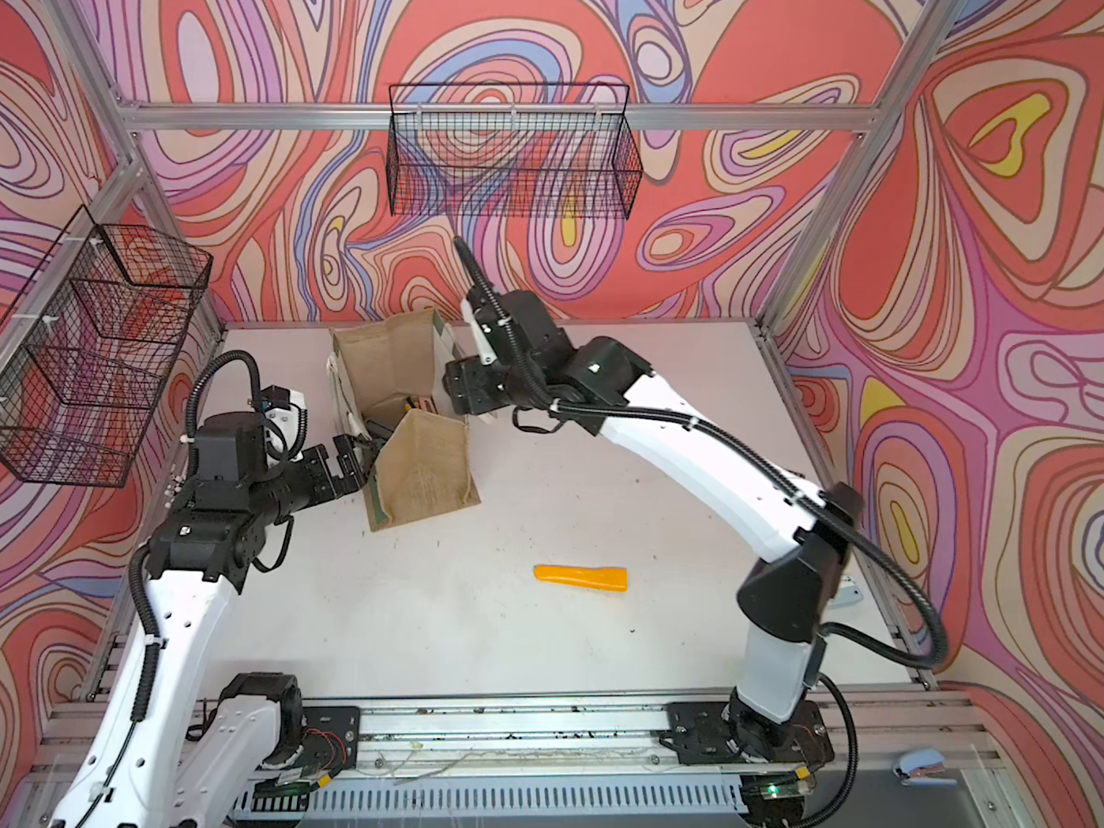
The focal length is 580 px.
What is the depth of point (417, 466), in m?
0.916
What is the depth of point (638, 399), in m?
0.514
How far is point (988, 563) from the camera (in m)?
0.744
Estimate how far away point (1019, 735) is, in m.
0.709
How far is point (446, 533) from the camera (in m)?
0.944
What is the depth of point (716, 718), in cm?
75.9
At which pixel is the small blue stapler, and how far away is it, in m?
(928, 764), 0.720 m
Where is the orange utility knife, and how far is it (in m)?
(591, 578), 0.881 m
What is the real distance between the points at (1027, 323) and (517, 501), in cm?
69.8
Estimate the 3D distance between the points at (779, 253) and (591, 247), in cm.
37.4
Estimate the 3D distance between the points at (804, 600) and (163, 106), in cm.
104.4
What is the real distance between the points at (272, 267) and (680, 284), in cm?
83.0
